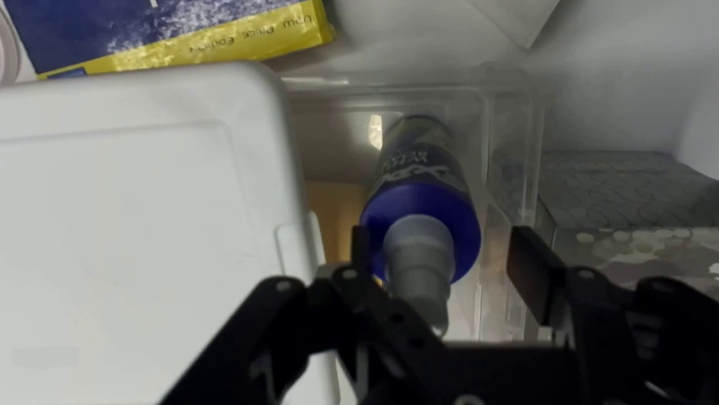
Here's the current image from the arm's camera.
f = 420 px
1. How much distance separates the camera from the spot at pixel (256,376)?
about 89 mm
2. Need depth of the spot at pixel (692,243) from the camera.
about 177 mm
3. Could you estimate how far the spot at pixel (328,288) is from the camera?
about 124 mm
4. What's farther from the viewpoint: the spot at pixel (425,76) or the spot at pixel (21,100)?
the spot at pixel (425,76)
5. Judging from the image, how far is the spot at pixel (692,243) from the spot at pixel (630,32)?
about 159 mm
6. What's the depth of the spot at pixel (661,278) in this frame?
about 116 mm
